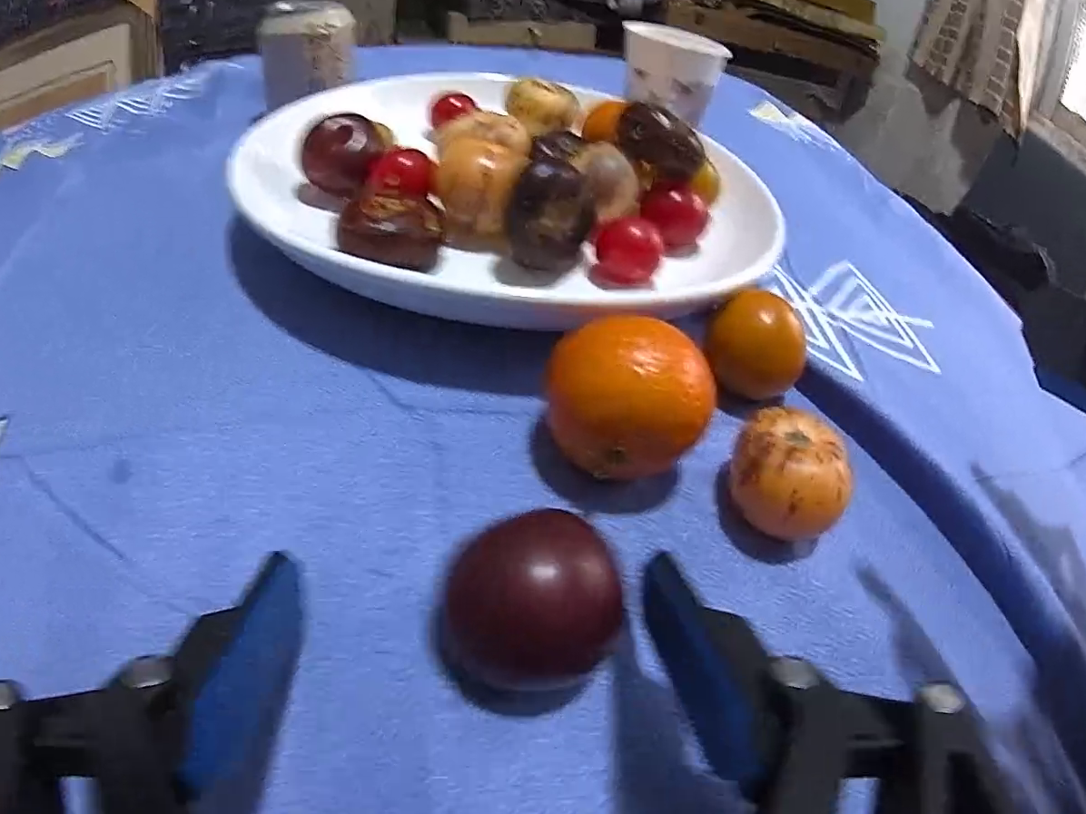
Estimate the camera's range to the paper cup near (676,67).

28.5 centimetres

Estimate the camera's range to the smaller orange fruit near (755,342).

16.3 centimetres

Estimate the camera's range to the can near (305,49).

28.3 centimetres

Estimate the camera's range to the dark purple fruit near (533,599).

9.7 centimetres

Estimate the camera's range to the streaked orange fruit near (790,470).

12.8 centimetres

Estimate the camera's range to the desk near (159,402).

16.6 centimetres

